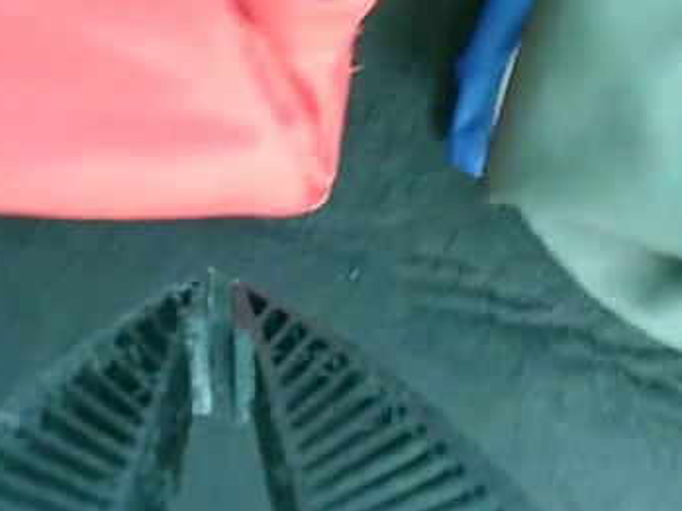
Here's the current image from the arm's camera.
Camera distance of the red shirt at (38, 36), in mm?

~193 mm.

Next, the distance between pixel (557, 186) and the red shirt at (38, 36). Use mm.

~120 mm.

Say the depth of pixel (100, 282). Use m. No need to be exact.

~0.24 m.

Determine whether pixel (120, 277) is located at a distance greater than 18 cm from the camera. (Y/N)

Y.

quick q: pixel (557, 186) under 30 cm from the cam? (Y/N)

Y.

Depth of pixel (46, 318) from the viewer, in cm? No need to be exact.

~24 cm.

